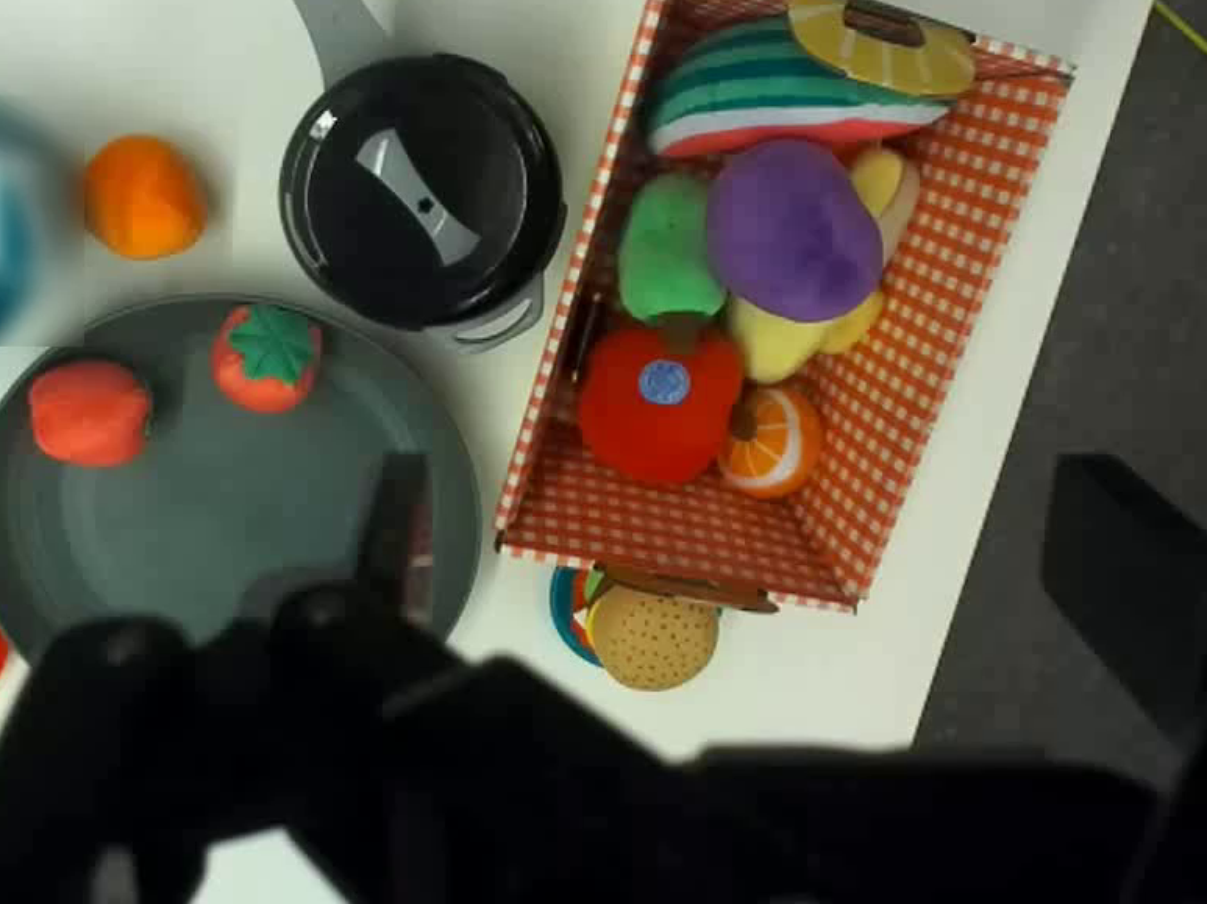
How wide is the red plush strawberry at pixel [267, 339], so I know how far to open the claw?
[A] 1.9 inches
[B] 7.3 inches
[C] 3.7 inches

[A]

